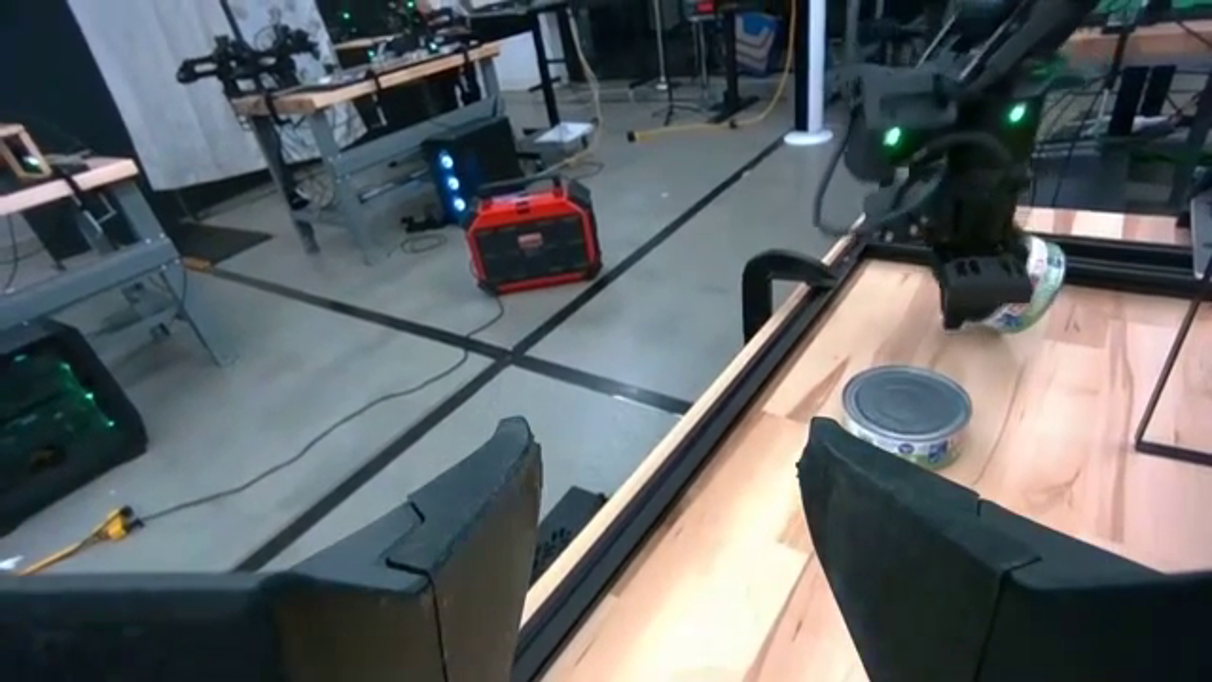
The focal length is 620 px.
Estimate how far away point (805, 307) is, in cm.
61.4
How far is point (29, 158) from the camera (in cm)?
199.6
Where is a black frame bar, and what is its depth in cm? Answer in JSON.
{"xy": [1122, 266], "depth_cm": 58.1}
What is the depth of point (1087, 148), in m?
2.655
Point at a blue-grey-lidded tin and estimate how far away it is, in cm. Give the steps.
Pixel: (906, 406)
Endpoints: (847, 385), (961, 431)
Apparent span = sqrt((961 - 847)**2 + (431 - 385)**2) = 123 px
Actual span ~ 8.3 cm
Distance = focal length * actual span / apparent span = 620 * 8.3 / 123 = 41.8 cm
